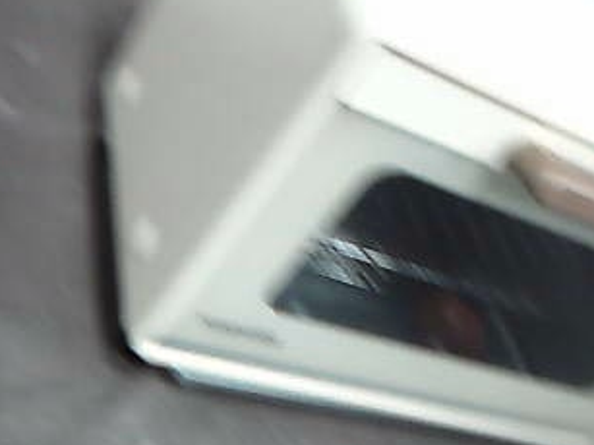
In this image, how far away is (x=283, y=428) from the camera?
0.432m

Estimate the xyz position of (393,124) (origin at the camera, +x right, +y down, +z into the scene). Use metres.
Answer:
(0.034, -0.034, 0.313)

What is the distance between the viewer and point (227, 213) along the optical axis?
333 millimetres

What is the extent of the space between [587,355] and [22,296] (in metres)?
0.282

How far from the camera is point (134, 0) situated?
68.6 centimetres

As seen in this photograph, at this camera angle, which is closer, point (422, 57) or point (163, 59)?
point (422, 57)

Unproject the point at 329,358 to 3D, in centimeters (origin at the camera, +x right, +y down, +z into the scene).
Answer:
(1.5, 6.4, 40.8)

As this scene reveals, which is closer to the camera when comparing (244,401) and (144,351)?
(144,351)

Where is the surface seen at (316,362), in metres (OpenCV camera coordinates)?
(0.009, 0.066, 0.408)

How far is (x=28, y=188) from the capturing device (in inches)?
18.04

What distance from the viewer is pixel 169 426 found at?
39.3 cm

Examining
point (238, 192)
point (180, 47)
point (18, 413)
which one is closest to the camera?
point (238, 192)

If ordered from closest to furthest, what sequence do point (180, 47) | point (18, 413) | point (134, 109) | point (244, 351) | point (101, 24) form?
point (18, 413) < point (244, 351) < point (180, 47) < point (134, 109) < point (101, 24)

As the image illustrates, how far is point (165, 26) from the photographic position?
0.455 metres

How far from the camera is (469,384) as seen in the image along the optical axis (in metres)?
0.448

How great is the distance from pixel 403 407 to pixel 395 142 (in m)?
0.178

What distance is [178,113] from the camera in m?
0.401

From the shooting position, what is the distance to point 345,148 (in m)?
0.317

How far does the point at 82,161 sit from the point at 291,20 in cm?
21.2

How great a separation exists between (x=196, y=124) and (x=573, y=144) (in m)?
0.154

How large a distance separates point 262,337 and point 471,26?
6.16 inches

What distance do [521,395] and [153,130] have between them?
236mm

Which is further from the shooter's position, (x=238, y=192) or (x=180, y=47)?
(x=180, y=47)
